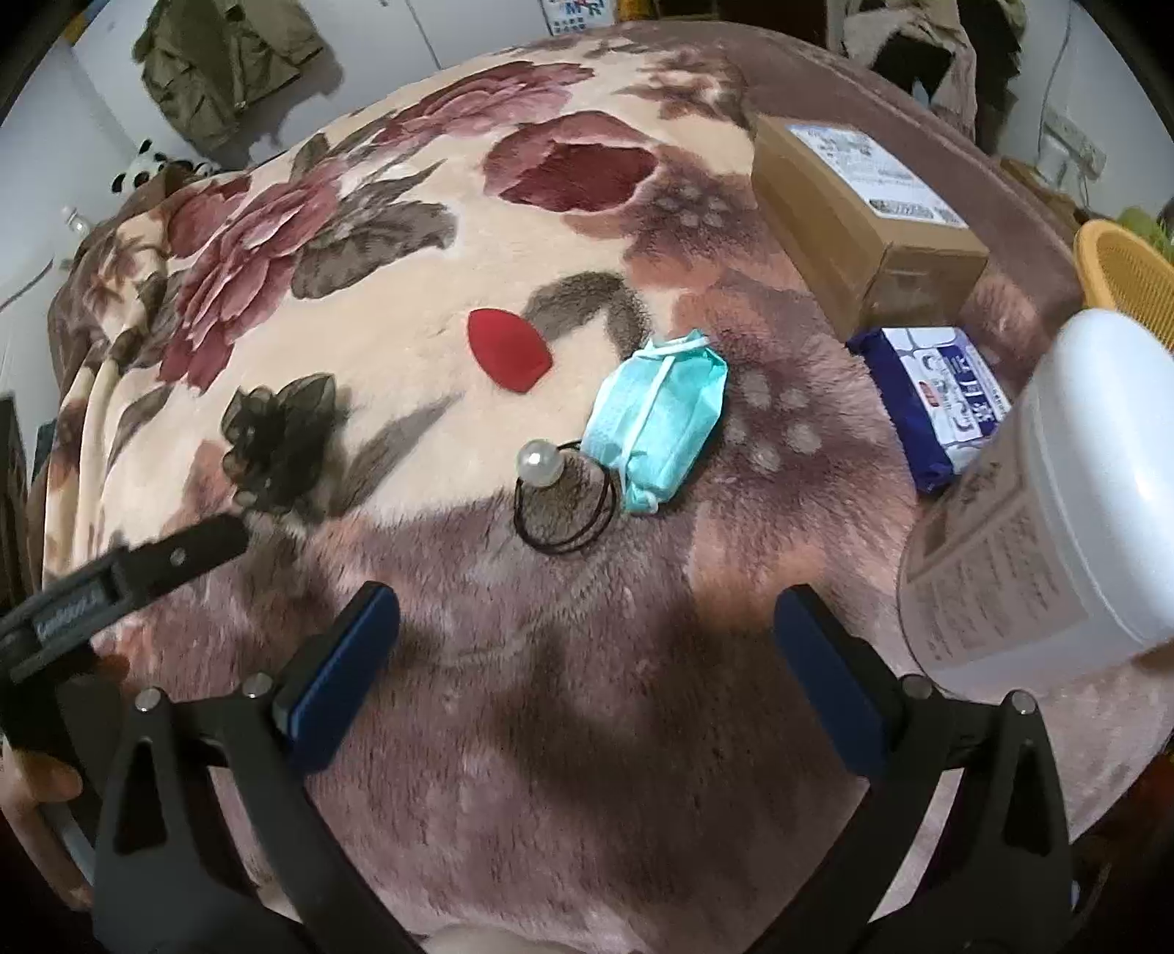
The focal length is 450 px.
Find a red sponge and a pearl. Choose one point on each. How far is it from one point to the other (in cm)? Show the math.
Red sponge: pixel (511, 357), depth ≈ 24.7 cm
Pearl: pixel (562, 500), depth ≈ 21.7 cm
Offset in the image plane ≈ 8.4 cm
Depth offset = 24.7 − 21.7 = 3.0 cm
Straight-line distance = √(offset in the image plane² + depth offset²) = √(8.4² + 3.0²) = 8.9 cm
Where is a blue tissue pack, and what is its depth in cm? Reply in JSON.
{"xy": [932, 397], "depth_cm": 17.3}
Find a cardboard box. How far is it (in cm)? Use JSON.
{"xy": [859, 213], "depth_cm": 17.0}
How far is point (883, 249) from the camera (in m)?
0.160
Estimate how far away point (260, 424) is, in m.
0.218
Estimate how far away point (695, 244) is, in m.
0.270
